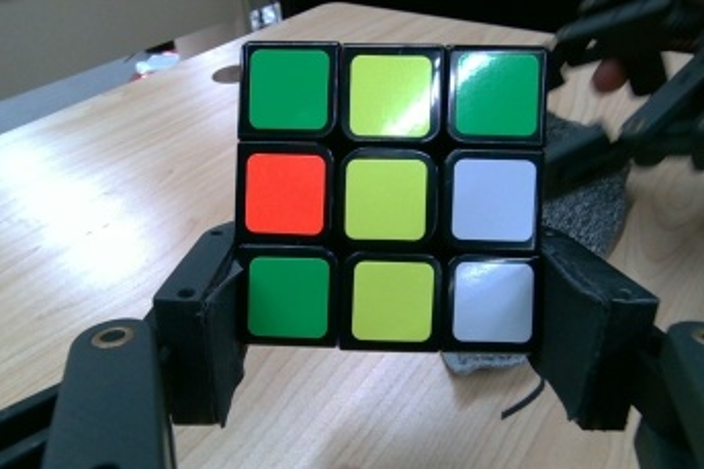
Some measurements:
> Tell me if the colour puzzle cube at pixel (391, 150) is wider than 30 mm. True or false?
true
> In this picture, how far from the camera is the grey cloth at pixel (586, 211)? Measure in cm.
The camera is 24.5 cm from the grey cloth at pixel (586, 211).
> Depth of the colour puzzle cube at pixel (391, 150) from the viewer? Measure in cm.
About 8.6 cm from the camera.
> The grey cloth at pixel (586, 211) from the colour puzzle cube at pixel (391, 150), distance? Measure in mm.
Close to 205 mm.
